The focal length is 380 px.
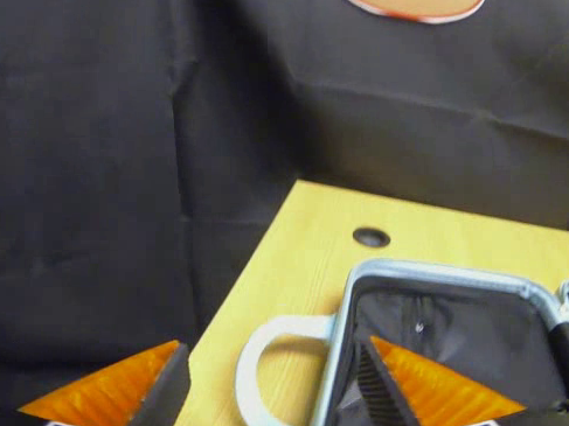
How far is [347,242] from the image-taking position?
0.479 meters

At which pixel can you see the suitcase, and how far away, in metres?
(345,417), 0.196 metres

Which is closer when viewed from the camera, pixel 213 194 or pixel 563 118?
pixel 563 118

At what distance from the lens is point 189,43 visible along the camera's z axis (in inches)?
21.82

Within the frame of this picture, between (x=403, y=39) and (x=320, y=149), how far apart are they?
0.254m

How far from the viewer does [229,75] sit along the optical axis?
58.5cm

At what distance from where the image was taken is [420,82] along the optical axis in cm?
52.0

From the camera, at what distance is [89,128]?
0.510 metres

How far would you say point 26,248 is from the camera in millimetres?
503

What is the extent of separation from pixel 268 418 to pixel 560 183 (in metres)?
0.635

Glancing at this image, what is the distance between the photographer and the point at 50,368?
61.0 centimetres

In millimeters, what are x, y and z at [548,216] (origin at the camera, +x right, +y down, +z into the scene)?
(491, 17, 563)

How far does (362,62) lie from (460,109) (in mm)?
180

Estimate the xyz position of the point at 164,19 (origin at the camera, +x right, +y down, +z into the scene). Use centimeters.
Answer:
(-20.3, -36.4, 51.5)

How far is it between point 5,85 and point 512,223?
850mm

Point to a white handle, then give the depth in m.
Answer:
[254, 389], 0.201 m

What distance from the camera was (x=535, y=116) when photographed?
1.598 feet

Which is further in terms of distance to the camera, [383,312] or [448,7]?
[448,7]

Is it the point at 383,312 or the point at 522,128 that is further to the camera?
the point at 522,128
